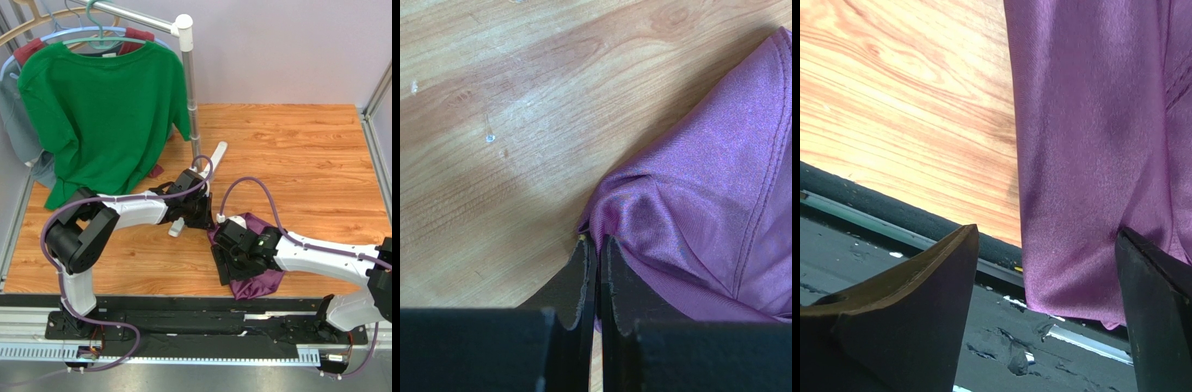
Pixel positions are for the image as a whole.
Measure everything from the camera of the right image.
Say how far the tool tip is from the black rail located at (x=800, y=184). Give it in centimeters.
15.3 centimeters
